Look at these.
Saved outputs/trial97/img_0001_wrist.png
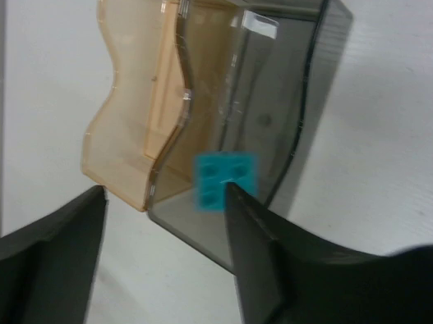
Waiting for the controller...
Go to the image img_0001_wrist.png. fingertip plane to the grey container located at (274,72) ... 0.100 m.
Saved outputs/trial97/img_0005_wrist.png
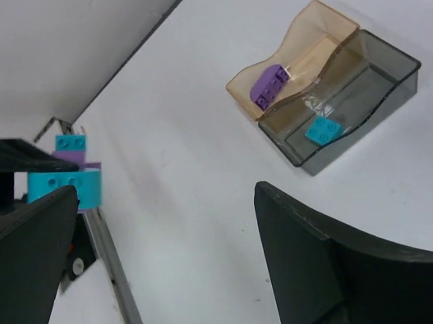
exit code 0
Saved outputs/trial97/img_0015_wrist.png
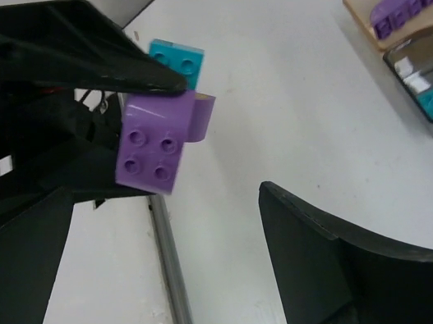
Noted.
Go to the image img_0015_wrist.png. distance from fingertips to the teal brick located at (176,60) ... 0.071 m.
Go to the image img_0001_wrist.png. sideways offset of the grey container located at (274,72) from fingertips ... Right 0.072 m.
